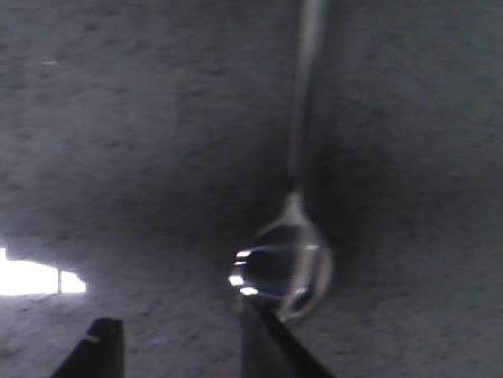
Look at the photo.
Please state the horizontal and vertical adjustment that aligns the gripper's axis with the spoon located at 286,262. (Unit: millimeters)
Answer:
right: 39 millimeters; down: 26 millimeters
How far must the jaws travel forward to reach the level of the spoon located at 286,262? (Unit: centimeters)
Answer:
~9.6 centimeters
